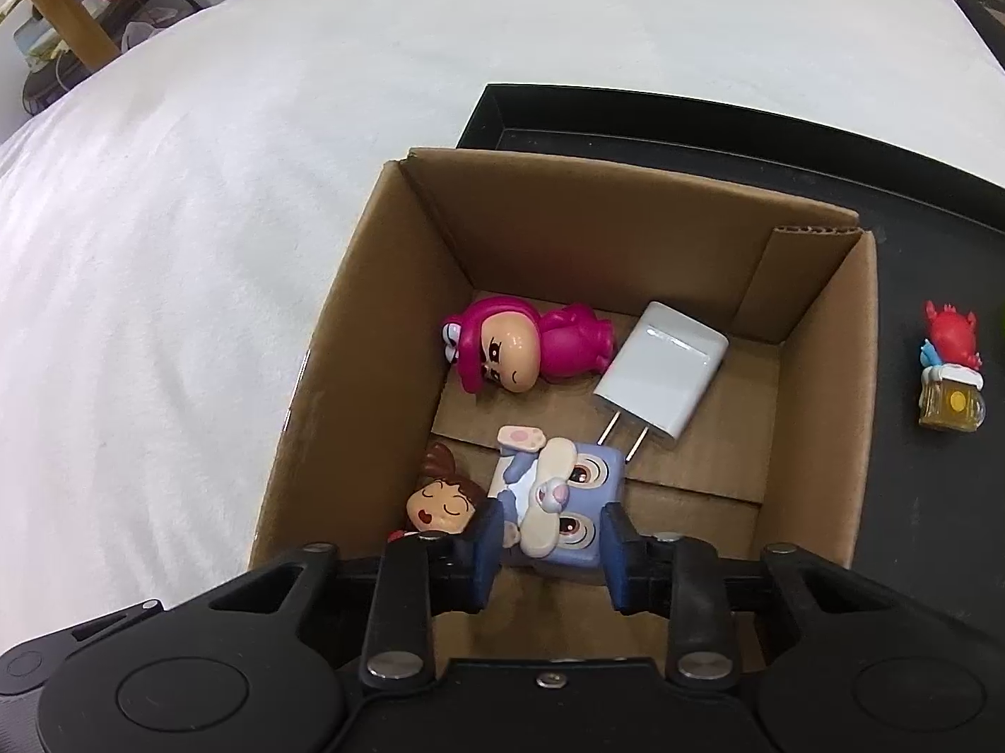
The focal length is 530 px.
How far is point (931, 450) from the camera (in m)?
0.209
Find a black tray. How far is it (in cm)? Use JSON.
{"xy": [961, 522], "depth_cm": 19.7}
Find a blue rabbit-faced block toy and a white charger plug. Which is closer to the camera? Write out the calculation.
Blue rabbit-faced block toy: at (572, 501), depth ≈ 17.6 cm
White charger plug: at (661, 377), depth ≈ 20.1 cm
Comparison: 17.6 < 20.1
Closer to the camera: blue rabbit-faced block toy
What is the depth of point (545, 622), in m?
0.197
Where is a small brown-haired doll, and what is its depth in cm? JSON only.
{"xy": [442, 504], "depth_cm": 19.1}
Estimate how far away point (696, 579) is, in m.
0.080
